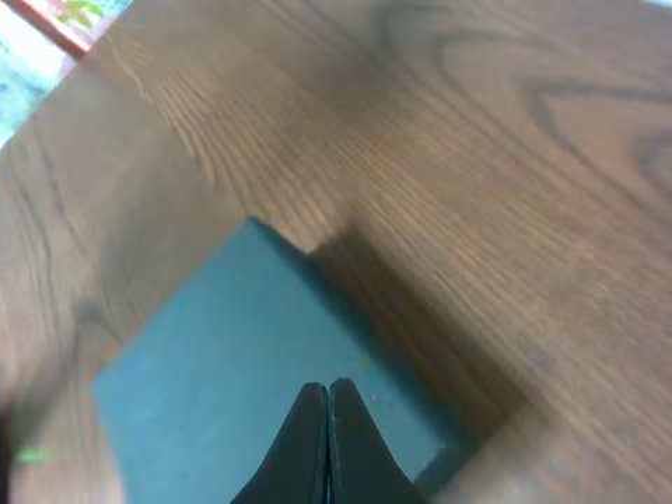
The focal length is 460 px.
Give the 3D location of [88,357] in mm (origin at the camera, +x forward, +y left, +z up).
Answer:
(479, 266, -114)

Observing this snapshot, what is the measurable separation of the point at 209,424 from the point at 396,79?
338mm

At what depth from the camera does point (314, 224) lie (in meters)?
0.41

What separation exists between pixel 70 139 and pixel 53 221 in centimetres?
15.2

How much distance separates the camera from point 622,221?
294 mm

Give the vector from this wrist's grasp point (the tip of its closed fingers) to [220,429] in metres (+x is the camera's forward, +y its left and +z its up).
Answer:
(0.176, 0.066, -0.072)

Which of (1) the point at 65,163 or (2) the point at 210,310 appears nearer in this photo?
(2) the point at 210,310

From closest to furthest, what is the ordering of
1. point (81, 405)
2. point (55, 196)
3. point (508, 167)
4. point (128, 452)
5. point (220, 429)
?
1. point (220, 429)
2. point (128, 452)
3. point (508, 167)
4. point (81, 405)
5. point (55, 196)

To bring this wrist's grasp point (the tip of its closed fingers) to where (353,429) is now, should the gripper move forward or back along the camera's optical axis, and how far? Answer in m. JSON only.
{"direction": "back", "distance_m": 0.021}

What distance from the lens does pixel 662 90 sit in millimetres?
315

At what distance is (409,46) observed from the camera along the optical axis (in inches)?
17.22

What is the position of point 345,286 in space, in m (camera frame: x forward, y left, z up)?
(0.369, -0.007, -0.028)

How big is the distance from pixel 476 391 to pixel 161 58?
624 millimetres

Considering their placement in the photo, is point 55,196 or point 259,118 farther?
point 55,196

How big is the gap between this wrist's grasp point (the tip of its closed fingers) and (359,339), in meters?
0.17

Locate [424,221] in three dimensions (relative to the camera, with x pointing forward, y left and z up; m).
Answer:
(0.358, -0.069, 0.024)

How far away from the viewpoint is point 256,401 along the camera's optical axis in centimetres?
26.7

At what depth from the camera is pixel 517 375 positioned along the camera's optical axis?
0.29 m

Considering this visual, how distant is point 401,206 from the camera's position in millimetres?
373

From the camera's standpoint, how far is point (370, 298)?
13.93 inches

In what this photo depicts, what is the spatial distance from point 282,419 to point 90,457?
0.932 ft

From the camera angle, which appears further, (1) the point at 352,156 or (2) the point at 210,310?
(1) the point at 352,156

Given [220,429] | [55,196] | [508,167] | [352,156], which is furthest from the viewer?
[55,196]

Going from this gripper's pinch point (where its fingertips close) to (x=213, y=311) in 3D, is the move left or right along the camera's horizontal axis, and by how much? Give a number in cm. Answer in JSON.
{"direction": "left", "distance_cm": 8.1}

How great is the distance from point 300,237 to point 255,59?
0.876 feet

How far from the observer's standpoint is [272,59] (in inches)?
20.79

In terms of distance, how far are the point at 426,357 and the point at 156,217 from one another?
35.2 cm
